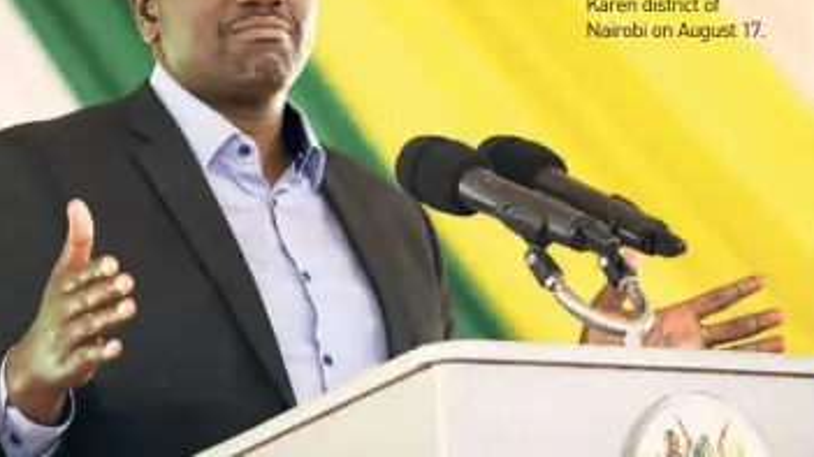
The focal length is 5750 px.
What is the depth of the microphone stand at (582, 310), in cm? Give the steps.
Opposite edges: (525, 253), (653, 324)
Physical size across the line of sight ~ 11.8 cm
Size in pixels = sqrt((653 - 525)**2 + (324 - 253)**2) = 146 px
Depth = focal length * physical size / size in pixels = 5750 * 11.8 / 146 = 464.7 cm
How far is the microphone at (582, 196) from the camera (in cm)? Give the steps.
Opposite edges: (485, 139), (686, 251)
Physical size across the line of sight ~ 18.7 cm
Size in pixels = sqrt((686 - 485)**2 + (251 - 139)**2) = 230 px
Depth = focal length * physical size / size in pixels = 5750 * 18.7 / 230 = 467.5 cm
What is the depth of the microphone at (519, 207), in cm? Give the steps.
Opposite edges: (397, 156), (619, 245)
Physical size across the line of sight ~ 19.7 cm
Size in pixels = sqrt((619 - 397)**2 + (245 - 156)**2) = 239 px
Depth = focal length * physical size / size in pixels = 5750 * 19.7 / 239 = 474.0 cm
